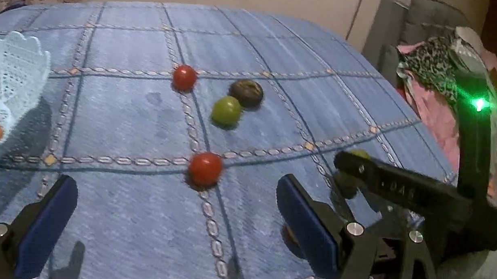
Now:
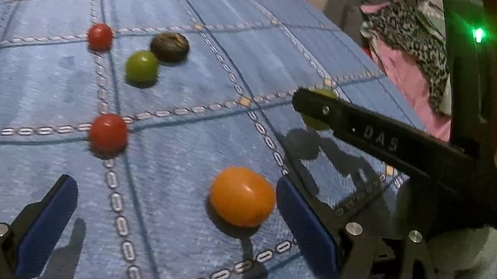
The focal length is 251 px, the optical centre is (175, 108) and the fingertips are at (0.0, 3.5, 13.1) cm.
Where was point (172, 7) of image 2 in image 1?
[241, 52]
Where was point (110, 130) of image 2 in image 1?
[209, 167]
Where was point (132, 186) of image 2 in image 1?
[225, 215]
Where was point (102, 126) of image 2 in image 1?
[201, 163]
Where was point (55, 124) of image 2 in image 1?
[151, 156]
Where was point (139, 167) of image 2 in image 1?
[230, 199]
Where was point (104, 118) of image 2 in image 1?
[203, 156]
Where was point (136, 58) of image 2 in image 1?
[223, 103]
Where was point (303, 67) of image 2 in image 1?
[353, 115]
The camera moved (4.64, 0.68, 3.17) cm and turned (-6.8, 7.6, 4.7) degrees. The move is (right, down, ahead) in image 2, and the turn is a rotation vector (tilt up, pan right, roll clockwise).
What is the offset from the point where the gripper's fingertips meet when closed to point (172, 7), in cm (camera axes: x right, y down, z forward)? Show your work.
In image 1: (241, 52)
Lens distortion: too large to triangulate
Estimated depth ≈ 32.9 cm
Right of the camera ≈ -0.3 cm
Down from the camera ≈ -14.1 cm
Offset = (right, down, depth) − fingertips = (-0.3, -14.1, 32.9) − (0.0, 3.5, 13.1) = (-0.3, -17.6, 19.8) cm
Between the fingers? no
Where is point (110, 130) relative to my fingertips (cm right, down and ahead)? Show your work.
In image 1: (209, 167)
Lens distortion: small
Without the rotation = (209, 167) rotated by (6.8, -7.6, -4.7) degrees = (179, 134)
Shift in x = 179 − 110 = 69 px
Pixels from centre = 179 − 175 = 4 px
Depth = (focal length × move right − pixels from centre × move ahead) ÷ shift = (251 × 4.64 − 4 × 3.17) ÷ 69 = (1164.64 − 12.68) ÷ 69 = 1151.96 ÷ 69 = 16.7 cm
Right of the camera = (x − centre x) × depth ÷ focal length = (110 − 175) × 16.7 ÷ 251 = -4.3 cm
Down from the camera = (y − centre y) × depth ÷ focal length = (130 − 108) × 16.7 ÷ 251 = 1.5 cm
Offset = (right, down, depth) − fingertips = (-4.3, 1.5, 16.7) − (0.0, 3.5, 13.1) = (-4.3, -2.0, 3.6) cm
Between the fingers? no
